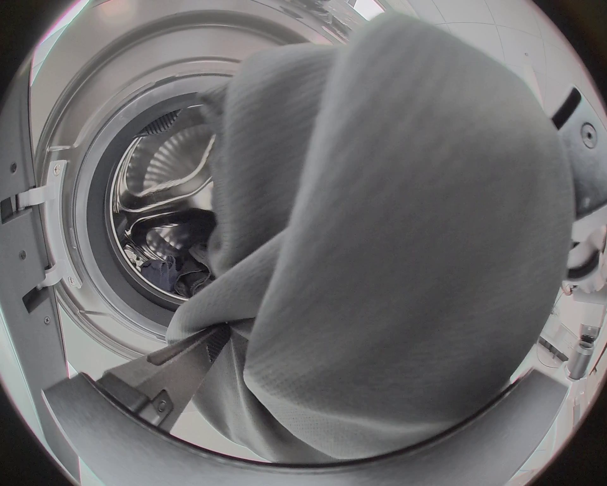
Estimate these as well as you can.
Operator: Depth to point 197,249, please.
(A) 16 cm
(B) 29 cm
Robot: (B)
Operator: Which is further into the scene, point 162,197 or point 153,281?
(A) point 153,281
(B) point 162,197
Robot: (B)
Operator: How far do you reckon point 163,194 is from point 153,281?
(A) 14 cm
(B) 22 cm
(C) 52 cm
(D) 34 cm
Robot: (B)
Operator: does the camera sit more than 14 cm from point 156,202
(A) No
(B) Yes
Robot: (B)
